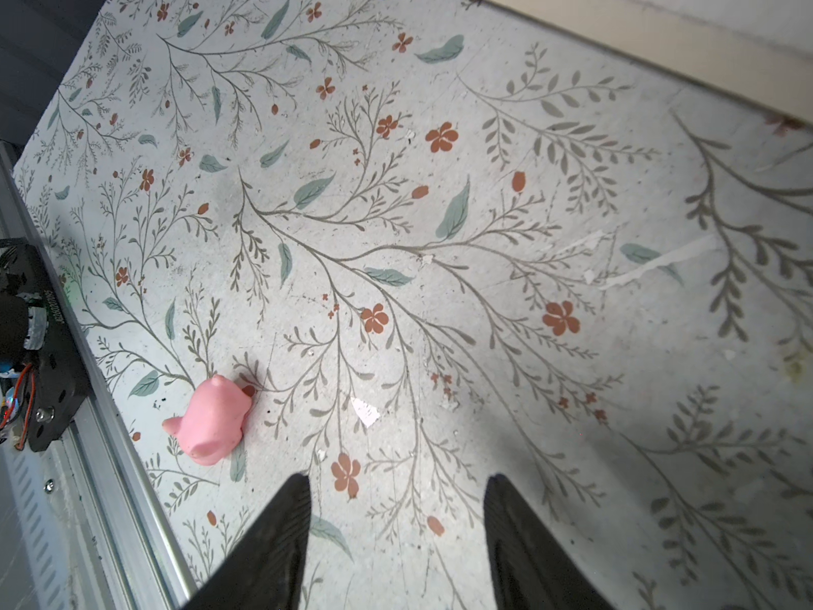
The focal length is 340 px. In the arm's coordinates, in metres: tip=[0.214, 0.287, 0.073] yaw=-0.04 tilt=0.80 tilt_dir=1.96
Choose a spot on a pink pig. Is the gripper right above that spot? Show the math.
Pink pig: pixel (207, 430)
Going straight down, the gripper lands at: (452, 451)
Offset right in the image: about -0.125 m
Offset up in the image: about 0.006 m
Image right, in the arm's axes = (cos(yaw), sin(yaw)) = (cos(-0.04), sin(-0.04)) = (0.999, -0.040)
Image up, in the arm's axes = (-sin(yaw), cos(yaw)) = (0.040, 0.999)
Move = offset right * image right + offset up * image up = -0.125 * (0.999, -0.040) + 0.006 * (0.040, 0.999) = (-0.125, 0.011) m
Goal = tip + move = (0.214, 0.287) + (-0.125, 0.011) = (0.089, 0.298) m
Length of the move = sqrt((-0.125)^2 + 0.011^2) = 0.125 m
Lined up (within 0.02 m)? 0.125 >= 0.02, so no
